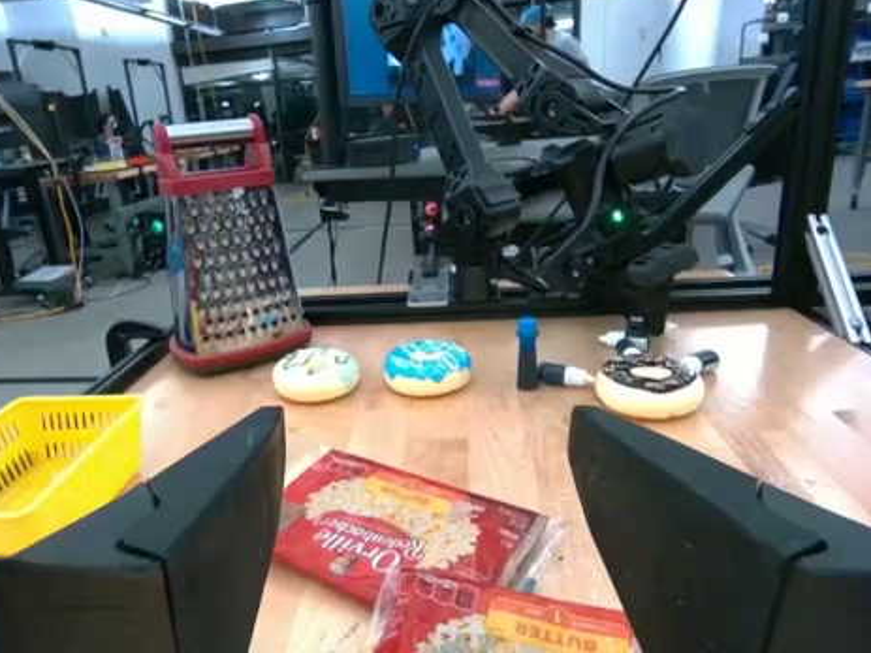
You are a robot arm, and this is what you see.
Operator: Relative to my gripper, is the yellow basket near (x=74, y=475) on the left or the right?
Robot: Left.
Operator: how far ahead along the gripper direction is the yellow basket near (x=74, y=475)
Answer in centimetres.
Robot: 22.0 cm.
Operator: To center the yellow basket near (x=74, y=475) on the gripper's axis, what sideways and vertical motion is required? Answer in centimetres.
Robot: 19.2 cm to the left and 16.0 cm down.
